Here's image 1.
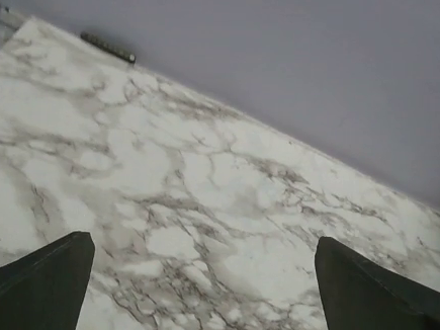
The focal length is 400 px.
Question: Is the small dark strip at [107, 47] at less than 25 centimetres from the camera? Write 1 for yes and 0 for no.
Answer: 0

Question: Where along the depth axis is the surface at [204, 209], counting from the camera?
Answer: ~46.5 centimetres.

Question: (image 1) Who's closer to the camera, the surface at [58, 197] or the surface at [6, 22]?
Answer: The surface at [58, 197].

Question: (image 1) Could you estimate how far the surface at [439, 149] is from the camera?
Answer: ~60.7 centimetres.

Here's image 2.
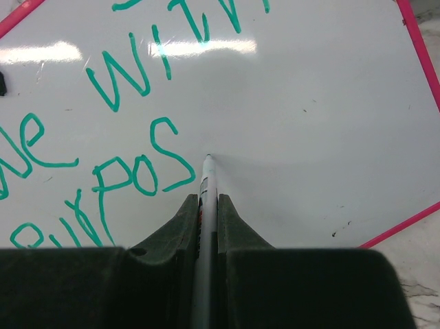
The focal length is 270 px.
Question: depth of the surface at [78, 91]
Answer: ~17.2 centimetres.

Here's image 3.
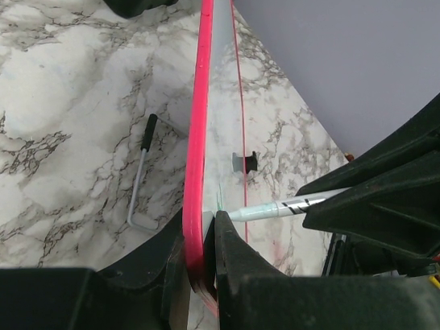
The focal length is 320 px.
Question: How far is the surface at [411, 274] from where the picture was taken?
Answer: ~50.3 centimetres.

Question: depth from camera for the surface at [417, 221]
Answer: ~17.3 centimetres.

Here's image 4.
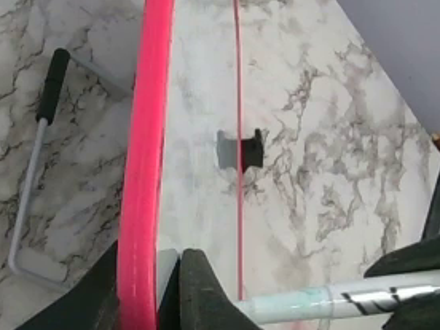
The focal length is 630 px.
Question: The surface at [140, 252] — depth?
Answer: ~10.5 centimetres.

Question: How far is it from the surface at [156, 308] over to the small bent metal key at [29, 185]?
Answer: ~24.9 centimetres.

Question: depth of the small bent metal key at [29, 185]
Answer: ~33.4 centimetres.

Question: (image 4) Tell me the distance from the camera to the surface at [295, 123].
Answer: ~57.2 centimetres.

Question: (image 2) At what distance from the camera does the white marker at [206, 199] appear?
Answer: ~13.4 centimetres.

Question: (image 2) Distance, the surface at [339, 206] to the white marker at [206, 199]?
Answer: ~12.4 centimetres.

